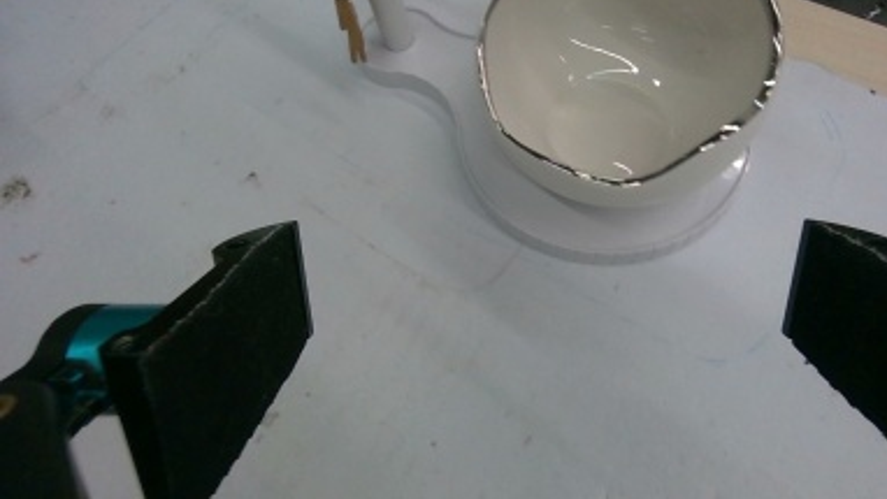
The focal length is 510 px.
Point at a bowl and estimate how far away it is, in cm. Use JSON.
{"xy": [630, 40], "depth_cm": 27.2}
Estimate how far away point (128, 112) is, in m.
0.337
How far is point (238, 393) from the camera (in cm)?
7.0
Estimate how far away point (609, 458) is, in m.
0.231
